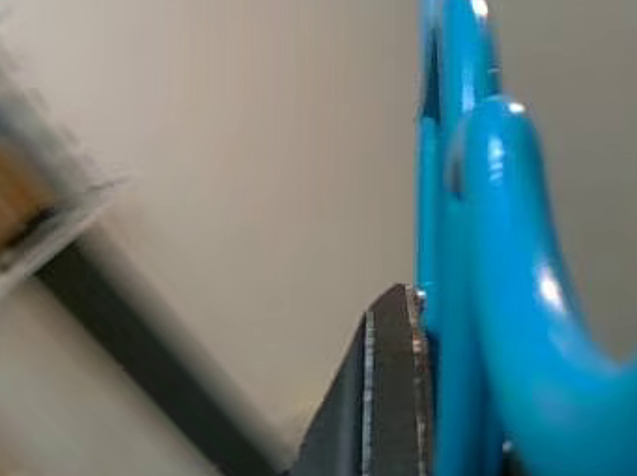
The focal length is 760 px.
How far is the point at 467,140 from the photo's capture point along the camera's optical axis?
0.07 m

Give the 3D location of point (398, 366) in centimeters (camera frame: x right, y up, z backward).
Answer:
(0.9, -1.4, -8.3)

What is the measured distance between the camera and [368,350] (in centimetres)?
8.6

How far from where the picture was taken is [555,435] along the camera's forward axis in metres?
0.06

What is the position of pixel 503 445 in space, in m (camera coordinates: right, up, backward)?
(0.017, -0.019, -0.068)

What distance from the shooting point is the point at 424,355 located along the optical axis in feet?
0.28

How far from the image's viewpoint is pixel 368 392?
7.9 centimetres

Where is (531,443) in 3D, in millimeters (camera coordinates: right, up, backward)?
(19, -18, -66)

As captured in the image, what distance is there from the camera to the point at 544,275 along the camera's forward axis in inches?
2.68

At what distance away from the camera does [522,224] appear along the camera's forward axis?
0.223 ft

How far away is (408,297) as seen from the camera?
3.72 inches

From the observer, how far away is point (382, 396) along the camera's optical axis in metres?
0.08
